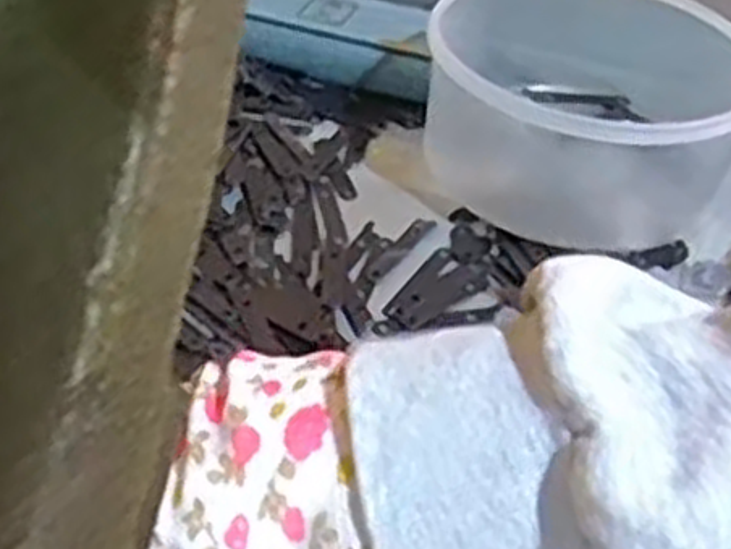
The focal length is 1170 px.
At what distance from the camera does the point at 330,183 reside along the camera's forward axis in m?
0.55

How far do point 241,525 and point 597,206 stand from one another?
28.2 cm

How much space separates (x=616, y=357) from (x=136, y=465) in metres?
0.19

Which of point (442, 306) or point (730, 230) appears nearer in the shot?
point (442, 306)

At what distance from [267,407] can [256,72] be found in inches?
12.83

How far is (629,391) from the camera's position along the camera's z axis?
28.0cm

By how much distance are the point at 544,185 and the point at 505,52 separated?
0.13 m

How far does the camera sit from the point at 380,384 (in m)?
0.30

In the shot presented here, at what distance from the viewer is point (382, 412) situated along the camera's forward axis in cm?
29.0

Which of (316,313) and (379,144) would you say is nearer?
(316,313)

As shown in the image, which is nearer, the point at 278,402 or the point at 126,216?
the point at 126,216

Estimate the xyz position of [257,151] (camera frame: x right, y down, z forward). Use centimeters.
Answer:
(-5.1, -5.9, 55.9)

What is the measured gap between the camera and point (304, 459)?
29.6cm

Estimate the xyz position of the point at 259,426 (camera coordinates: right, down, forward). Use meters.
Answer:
(-0.028, 0.040, 0.309)

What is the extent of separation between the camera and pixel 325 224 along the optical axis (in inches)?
20.75

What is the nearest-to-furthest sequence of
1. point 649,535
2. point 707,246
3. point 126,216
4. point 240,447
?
point 126,216 → point 649,535 → point 240,447 → point 707,246

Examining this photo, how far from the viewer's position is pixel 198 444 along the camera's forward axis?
31.2 centimetres

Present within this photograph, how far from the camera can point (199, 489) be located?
0.997ft

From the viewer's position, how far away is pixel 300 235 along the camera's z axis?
1.688 ft

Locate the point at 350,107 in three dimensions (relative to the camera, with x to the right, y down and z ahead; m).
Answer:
(-0.008, -0.086, 0.606)

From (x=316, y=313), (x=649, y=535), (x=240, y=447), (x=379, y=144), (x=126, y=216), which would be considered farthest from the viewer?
(x=379, y=144)

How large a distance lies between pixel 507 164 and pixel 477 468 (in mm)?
279

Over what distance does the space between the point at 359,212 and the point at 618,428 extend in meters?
0.28
